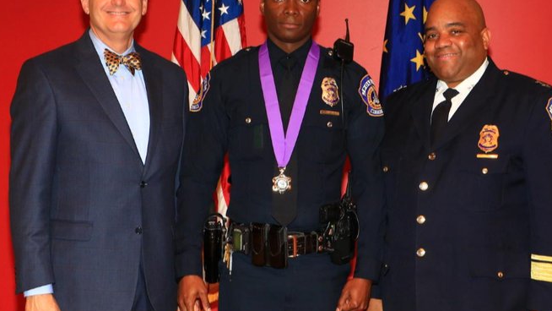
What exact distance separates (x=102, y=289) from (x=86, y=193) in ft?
1.14

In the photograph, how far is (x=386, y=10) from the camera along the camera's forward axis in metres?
4.23

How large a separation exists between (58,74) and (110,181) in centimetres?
43

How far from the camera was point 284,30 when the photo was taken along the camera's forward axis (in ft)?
9.47

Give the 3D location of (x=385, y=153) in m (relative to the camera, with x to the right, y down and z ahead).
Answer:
(0.45, -0.01, 2.87)

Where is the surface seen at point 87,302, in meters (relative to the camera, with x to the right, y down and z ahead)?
(-0.67, 0.52, 2.52)

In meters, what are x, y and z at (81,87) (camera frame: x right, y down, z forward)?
(-0.70, -0.25, 2.57)

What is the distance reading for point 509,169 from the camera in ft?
8.49

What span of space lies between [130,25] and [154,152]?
49cm

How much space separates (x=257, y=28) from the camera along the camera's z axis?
433 cm

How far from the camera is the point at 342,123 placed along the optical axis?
9.59ft

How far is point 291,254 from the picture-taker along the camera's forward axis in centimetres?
278

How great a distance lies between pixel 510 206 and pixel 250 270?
1037mm

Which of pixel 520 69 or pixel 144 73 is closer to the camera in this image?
pixel 144 73

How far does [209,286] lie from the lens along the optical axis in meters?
3.63

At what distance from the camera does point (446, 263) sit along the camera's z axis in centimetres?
263

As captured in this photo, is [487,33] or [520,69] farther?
[520,69]

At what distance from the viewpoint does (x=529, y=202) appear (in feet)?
8.45

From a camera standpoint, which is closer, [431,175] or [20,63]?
[431,175]

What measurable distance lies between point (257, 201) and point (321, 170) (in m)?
0.29

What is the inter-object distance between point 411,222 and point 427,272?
0.20 metres
